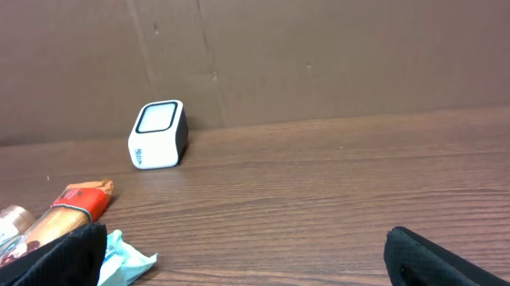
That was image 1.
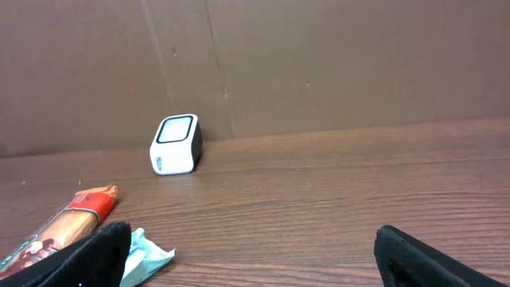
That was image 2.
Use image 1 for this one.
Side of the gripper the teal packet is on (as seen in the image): left
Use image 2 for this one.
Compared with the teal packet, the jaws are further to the right in the image.
